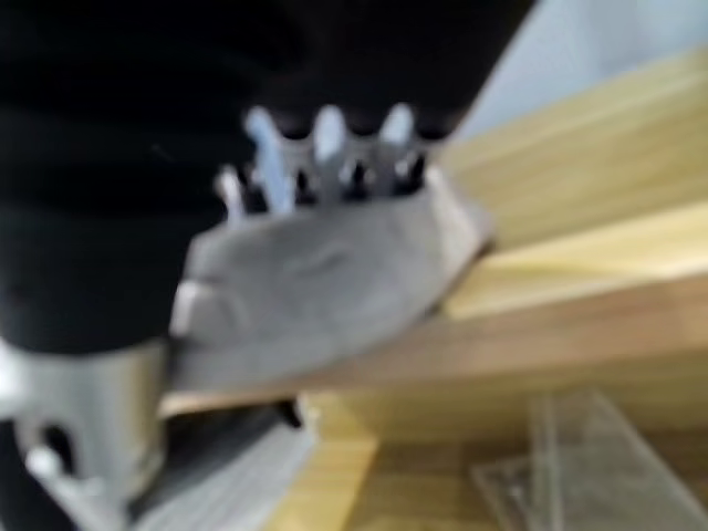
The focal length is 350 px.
Along the viewing direction, how far away is point (488,360)?
a. 9.8 cm
b. 6.3 cm
a
Which of the two, point (415,291) or point (247,139), is further from the camera?
a. point (415,291)
b. point (247,139)
a
Distance from camera: which is greater, point (378,295) or point (539,342)?
a. point (378,295)
b. point (539,342)
a
depth from camera for point (341,366)
a. 12.2 cm
b. 22.4 cm
c. 6.6 cm
a
Roughly how far is point (378,295) from point (539,342) in the actual scene?
a. 4.7 cm
b. 2.1 cm
c. 6.9 cm
d. 3.1 cm
a
